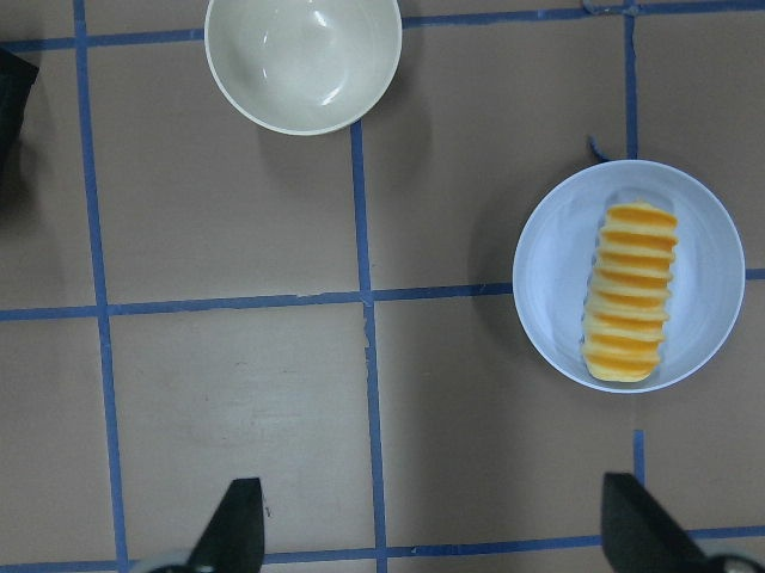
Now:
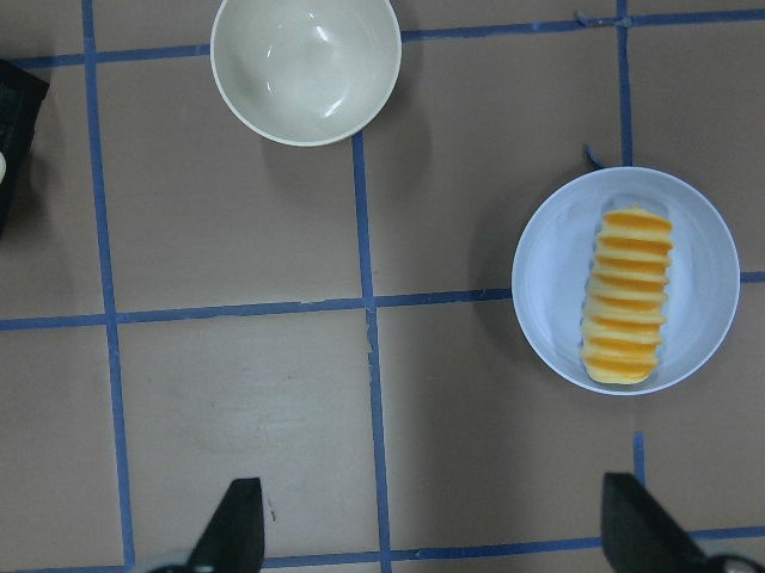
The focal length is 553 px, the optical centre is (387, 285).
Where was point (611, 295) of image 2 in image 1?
[614, 291]
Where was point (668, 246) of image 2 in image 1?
[673, 241]
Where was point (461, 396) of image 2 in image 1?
[460, 393]
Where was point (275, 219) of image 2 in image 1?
[271, 210]
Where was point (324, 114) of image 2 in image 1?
[322, 102]
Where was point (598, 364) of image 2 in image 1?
[599, 362]
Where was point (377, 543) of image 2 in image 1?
[373, 540]
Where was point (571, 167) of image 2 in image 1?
[575, 160]
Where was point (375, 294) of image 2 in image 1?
[373, 287]
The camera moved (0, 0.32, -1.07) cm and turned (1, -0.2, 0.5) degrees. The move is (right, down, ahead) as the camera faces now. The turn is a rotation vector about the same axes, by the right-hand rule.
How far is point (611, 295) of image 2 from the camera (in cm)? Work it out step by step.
Same point in image 1: (614, 291)
Lens distortion: small
Without the rotation = (614, 291) rotated by (-1, 0.2, -0.5) degrees = (616, 299)
Disparity in x = 616 - 611 = 5 px, too small to triangulate
Depth ~ 46.6 cm
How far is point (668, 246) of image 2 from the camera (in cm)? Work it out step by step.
Same point in image 1: (673, 241)
Lens distortion: small
Without the rotation = (673, 241) rotated by (-1, 0.2, -0.5) degrees = (675, 248)
Disparity in x = 675 - 668 = 7 px, too small to triangulate
Depth ~ 46.9 cm
